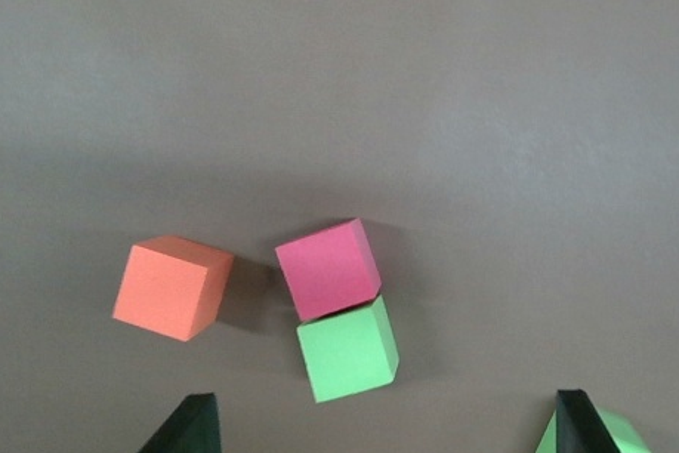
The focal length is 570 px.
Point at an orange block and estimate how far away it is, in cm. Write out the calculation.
Location: (175, 276)
Edge pixels: (124, 272), (221, 300)
Apparent size = sqrt((221 - 124)^2 + (300 - 272)^2) = 101 px
Physical size: about 7.6 cm
Depth = focal length * physical size / apparent size = 570 * 7.6 / 101 = 42.9 cm
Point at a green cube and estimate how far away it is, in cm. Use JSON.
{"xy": [635, 446], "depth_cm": 43.1}
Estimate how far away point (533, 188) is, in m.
0.475
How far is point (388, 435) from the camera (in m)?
0.487
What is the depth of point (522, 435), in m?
0.484
